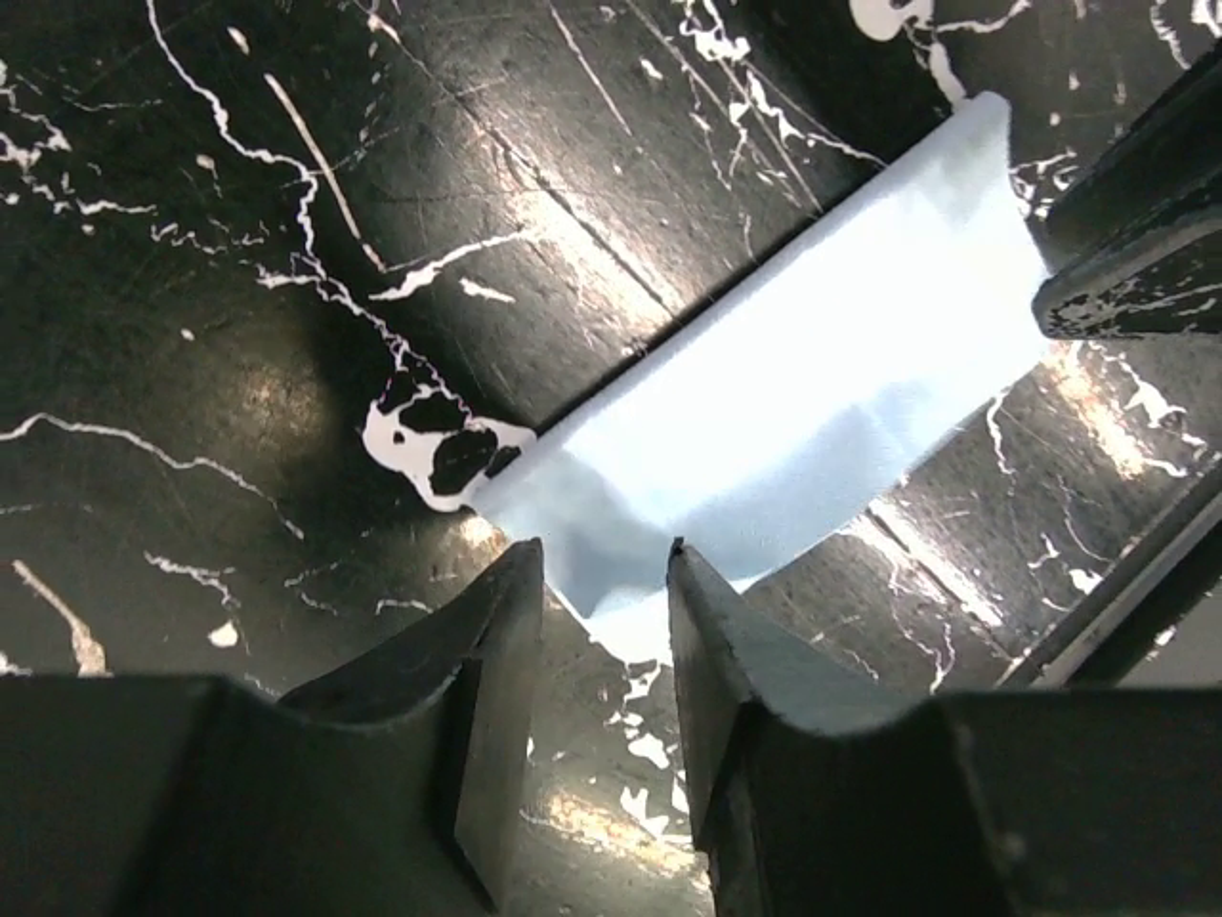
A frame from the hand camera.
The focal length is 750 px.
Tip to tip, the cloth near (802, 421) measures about 139 mm.
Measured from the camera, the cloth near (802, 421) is 176 mm away.
